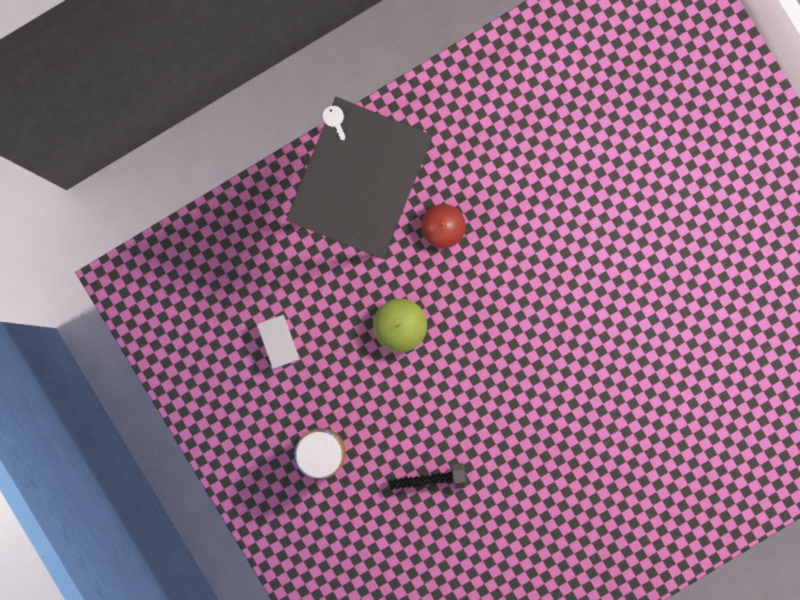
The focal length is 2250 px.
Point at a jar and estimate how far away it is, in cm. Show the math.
Location: (320, 453)
Edge pixels: (301, 471), (337, 435)
Apparent size = √((337 - 301)² + (471 - 435)²) = 51 px
Physical size ≈ 7.1 cm
Distance = focal length · physical size / apparent size = 2250 · 7.1 / 51 = 313.2 cm
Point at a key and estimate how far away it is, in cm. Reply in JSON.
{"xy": [334, 119], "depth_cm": 300.0}
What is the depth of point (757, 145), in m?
3.27
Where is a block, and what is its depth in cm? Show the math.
Location: (278, 341)
Edge pixels: (270, 319), (286, 363)
Apparent size = √((286 - 270)² + (363 - 319)²) = 47 px
Physical size ≈ 6.7 cm
Distance = focal length · physical size / apparent size = 2250 · 6.7 / 47 = 320.7 cm
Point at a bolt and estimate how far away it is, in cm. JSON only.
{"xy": [432, 479], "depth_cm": 323.4}
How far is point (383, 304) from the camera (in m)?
3.22
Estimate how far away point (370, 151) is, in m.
3.00
